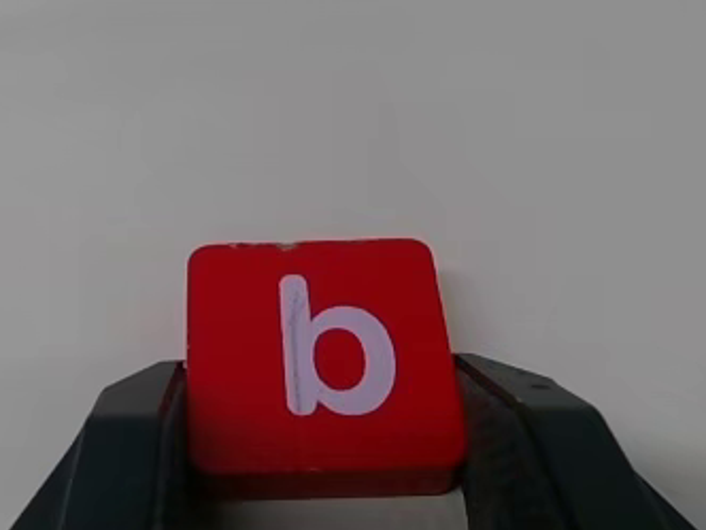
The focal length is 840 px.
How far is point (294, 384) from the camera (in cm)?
9.1
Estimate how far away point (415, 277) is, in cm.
9.7
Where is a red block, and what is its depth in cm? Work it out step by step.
Pixel: (320, 367)
Edges: (188, 373), (451, 364)
Size in the image = √((451 - 188)² + (373 - 364)²) = 263 px
Actual size ≈ 2.9 cm
Depth = focal length × actual size / size in the image = 840 × 2.9 / 263 = 9.3 cm
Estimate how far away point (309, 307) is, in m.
0.096
